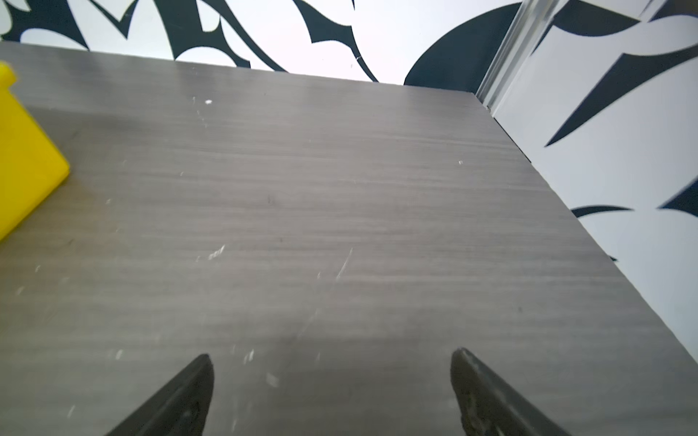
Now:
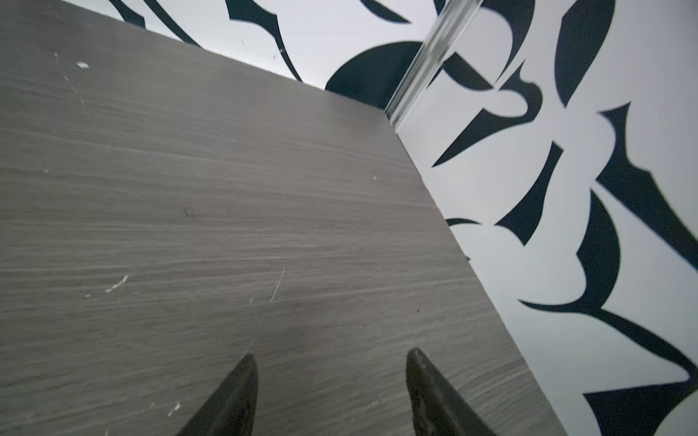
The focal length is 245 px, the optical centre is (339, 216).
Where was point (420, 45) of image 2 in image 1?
[518, 6]
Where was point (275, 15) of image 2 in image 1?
[350, 26]
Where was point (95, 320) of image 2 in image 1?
[200, 277]
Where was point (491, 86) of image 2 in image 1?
[635, 20]
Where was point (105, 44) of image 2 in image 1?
[225, 85]
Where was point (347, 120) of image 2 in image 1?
[427, 109]
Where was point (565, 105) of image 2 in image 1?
out of view
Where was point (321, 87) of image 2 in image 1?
[399, 83]
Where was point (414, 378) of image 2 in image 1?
on the gripper
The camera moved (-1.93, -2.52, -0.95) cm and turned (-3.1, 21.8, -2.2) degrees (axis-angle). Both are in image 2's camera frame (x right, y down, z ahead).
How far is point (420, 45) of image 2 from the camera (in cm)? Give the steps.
Match in image 1: (518, 6)
Lens distortion: small, but non-square pixels can throw off triangulation
Depth ≈ 43.3 cm
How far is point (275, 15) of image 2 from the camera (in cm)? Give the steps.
Match in image 1: (350, 26)
Lens distortion: small, but non-square pixels can throw off triangulation
Depth ≈ 35.1 cm
